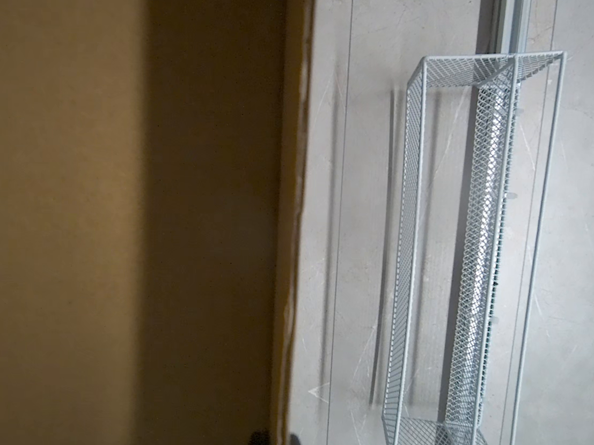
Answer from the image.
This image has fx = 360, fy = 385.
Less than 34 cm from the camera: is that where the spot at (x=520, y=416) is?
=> No
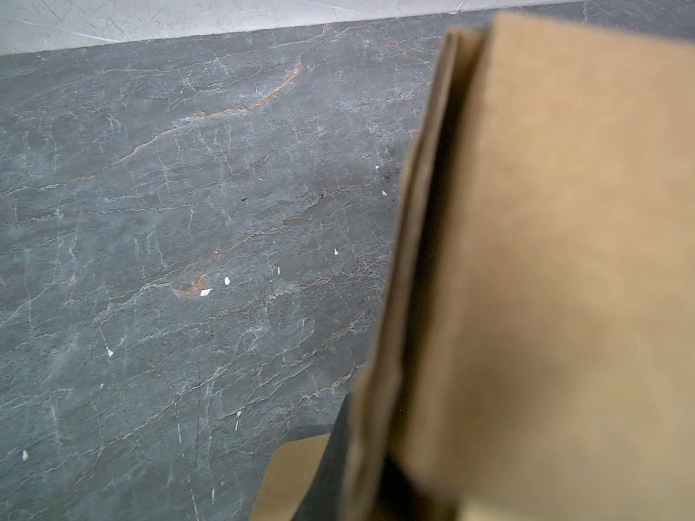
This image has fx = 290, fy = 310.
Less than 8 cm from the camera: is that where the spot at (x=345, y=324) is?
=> No
